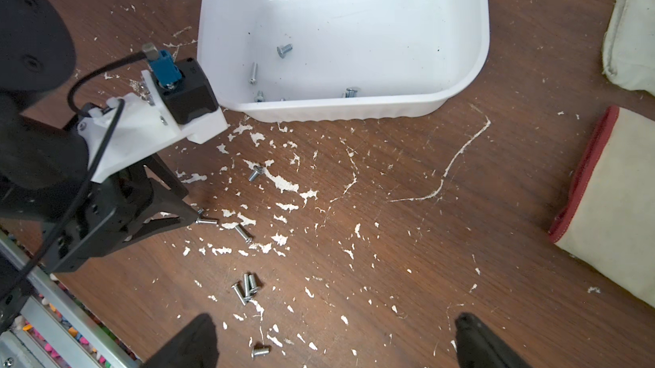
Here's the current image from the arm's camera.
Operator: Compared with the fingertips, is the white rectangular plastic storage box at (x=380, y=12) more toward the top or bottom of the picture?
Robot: Top.
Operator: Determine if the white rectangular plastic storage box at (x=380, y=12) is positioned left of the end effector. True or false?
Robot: False.
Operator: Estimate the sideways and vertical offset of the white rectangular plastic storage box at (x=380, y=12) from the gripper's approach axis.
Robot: Right by 4.8 centimetres and up by 10.7 centimetres.
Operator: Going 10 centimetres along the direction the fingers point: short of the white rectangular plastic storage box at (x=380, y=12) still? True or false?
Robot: True.
